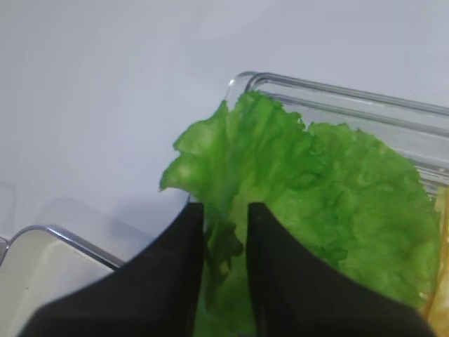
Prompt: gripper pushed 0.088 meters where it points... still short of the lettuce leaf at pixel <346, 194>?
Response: Nope.

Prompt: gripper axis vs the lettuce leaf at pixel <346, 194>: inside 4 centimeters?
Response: Nope.

